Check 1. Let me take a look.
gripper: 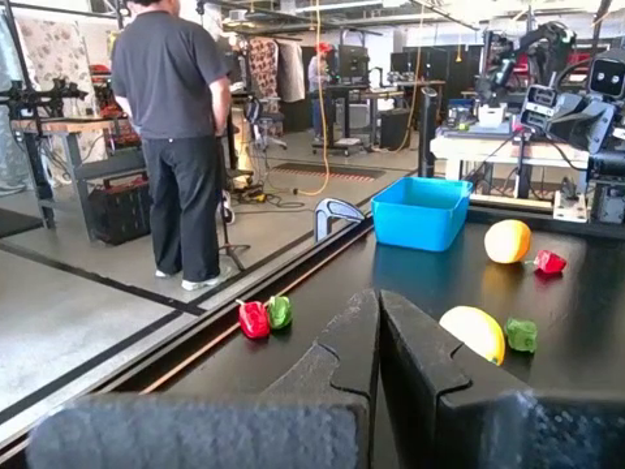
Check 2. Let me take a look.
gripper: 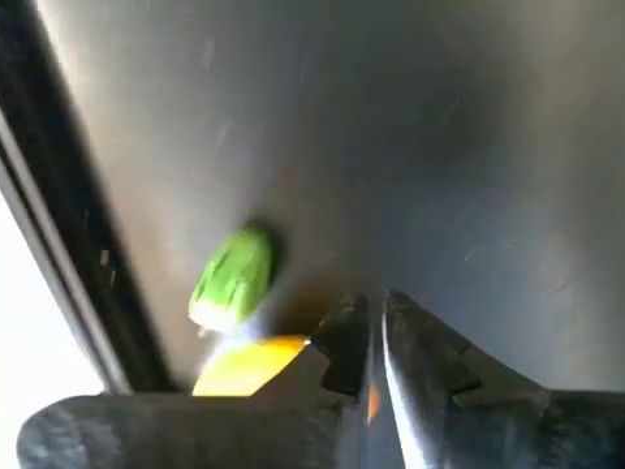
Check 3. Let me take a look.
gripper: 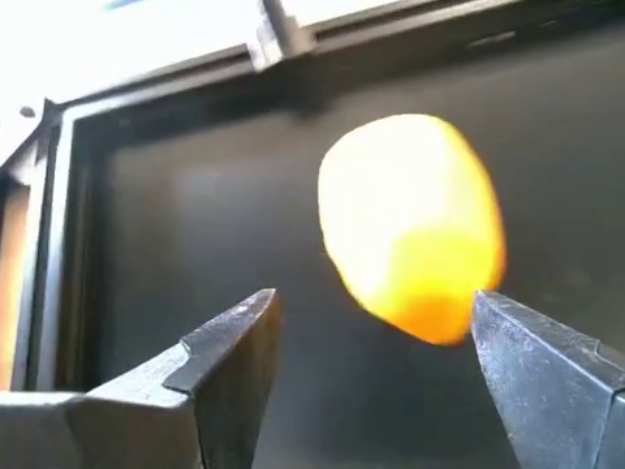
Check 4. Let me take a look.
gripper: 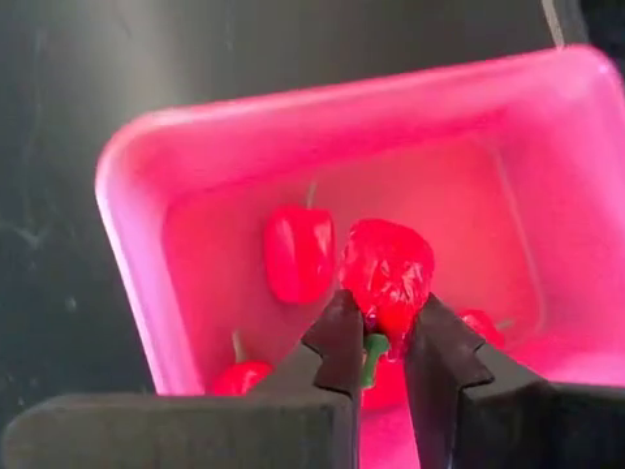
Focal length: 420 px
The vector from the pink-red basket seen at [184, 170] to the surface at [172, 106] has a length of 0.05 m.
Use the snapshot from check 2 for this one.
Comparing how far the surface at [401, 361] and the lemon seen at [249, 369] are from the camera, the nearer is the surface at [401, 361].
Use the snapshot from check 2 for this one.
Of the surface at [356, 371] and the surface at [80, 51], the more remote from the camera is the surface at [80, 51].
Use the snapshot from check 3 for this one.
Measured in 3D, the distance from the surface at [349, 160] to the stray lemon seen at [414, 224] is 0.03 m.
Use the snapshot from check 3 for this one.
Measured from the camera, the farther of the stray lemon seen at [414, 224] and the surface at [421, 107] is the surface at [421, 107].
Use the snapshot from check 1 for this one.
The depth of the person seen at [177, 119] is 1.88 m.
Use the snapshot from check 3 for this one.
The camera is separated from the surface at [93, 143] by 0.22 m.
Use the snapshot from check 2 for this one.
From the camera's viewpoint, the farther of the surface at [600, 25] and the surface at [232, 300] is the surface at [232, 300].
